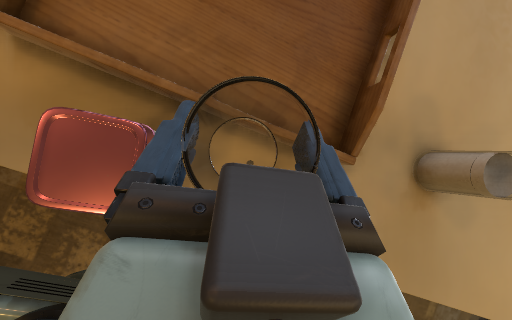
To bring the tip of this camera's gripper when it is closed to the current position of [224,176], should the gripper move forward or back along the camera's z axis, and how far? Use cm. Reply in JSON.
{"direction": "back", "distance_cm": 10.4}

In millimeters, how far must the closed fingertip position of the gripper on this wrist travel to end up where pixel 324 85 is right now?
186

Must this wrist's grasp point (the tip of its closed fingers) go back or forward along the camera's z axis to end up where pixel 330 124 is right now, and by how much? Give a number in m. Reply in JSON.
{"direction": "forward", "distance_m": 0.130}

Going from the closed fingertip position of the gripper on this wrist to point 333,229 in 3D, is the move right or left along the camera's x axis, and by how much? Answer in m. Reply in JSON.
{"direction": "right", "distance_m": 0.024}

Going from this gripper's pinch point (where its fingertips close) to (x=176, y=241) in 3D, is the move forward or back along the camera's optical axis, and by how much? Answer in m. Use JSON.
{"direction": "back", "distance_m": 0.096}

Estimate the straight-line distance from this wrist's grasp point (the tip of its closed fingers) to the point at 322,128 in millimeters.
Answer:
166

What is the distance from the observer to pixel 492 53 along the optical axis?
1.106 feet

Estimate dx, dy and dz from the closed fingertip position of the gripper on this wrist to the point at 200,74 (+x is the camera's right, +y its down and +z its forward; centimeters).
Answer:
(-7.0, -8.8, 10.4)

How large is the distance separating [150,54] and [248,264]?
29.8cm

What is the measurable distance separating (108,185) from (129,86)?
0.552ft

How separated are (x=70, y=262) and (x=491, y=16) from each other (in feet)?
6.199

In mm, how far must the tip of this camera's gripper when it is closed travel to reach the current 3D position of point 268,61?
163

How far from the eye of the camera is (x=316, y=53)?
0.926ft

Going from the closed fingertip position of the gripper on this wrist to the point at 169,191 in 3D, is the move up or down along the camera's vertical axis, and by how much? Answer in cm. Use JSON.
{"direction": "down", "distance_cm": 3.9}

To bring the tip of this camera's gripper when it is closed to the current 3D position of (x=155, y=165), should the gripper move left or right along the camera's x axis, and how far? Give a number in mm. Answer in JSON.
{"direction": "left", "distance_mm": 42}

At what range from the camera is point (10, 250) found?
42.52 inches

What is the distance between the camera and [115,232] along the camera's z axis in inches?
2.23

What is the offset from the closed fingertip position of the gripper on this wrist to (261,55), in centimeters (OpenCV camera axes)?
(1.3, -12.0, 11.5)

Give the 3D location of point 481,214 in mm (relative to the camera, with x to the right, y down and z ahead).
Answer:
(395, 95, 337)

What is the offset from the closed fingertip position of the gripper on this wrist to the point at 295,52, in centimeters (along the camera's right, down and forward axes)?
(6.2, -12.8, 12.2)
